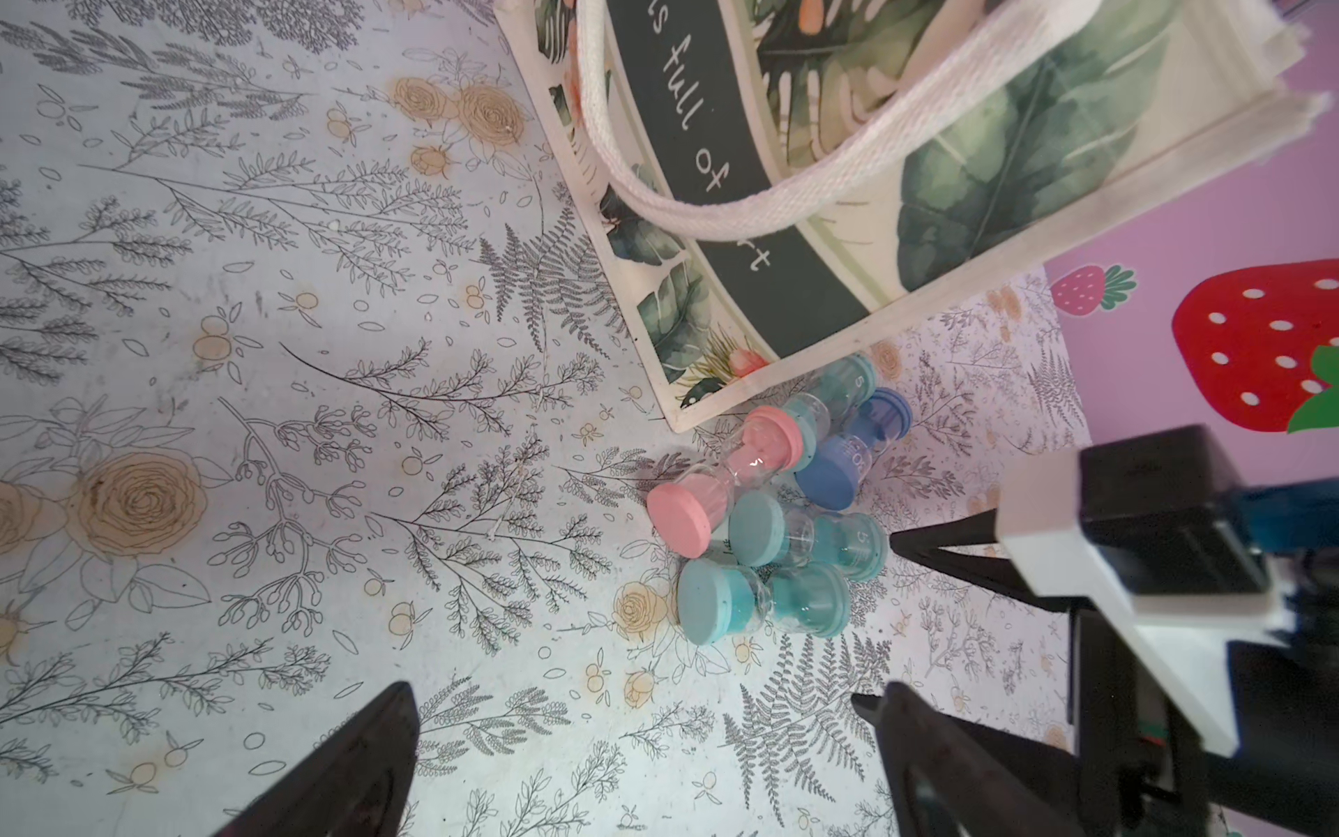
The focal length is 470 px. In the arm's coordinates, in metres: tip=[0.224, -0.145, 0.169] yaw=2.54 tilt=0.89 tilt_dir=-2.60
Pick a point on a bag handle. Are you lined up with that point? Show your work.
Bag handle: at (1025, 27)
Spot straight below the gripper: (502, 638)
Gap right in the image ≈ 0.070 m
Gap up in the image ≈ 0.142 m
Image right, in the arm's axes = (cos(yaw), sin(yaw)) = (cos(2.54), sin(2.54)) = (-0.824, 0.566)
Image up, in the arm's axes = (-sin(yaw), cos(yaw)) = (-0.566, -0.824)
Move = gap right × image right + gap up × image up = 0.070 × (-0.824, 0.566) + 0.142 × (-0.566, -0.824) = (-0.138, -0.077) m
Target = tip + move = (0.224, -0.145) + (-0.138, -0.077) = (0.086, -0.222) m
Distance to move = √((-0.138)² + (-0.077)²) = 0.158 m
Lined up (within 0.02 m)? 0.158 ≥ 0.02, so no
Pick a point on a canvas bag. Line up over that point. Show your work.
Canvas bag: at (741, 85)
Spot straight below the gripper: (502, 638)
Gap right in the image ≈ 0.052 m
Gap up in the image ≈ 0.210 m
Image right, in the arm's axes = (cos(yaw), sin(yaw)) = (cos(2.54), sin(2.54)) = (-0.824, 0.566)
Image up, in the arm's axes = (-sin(yaw), cos(yaw)) = (-0.566, -0.824)
Move = gap right × image right + gap up × image up = 0.052 × (-0.824, 0.566) + 0.210 × (-0.566, -0.824) = (-0.162, -0.144) m
Target = tip + move = (0.224, -0.145) + (-0.162, -0.144) = (0.062, -0.289) m
Distance to move = √((-0.162)² + (-0.144)²) = 0.217 m
Lined up already (within 0.02 m)? 0.217 ≥ 0.02, so no
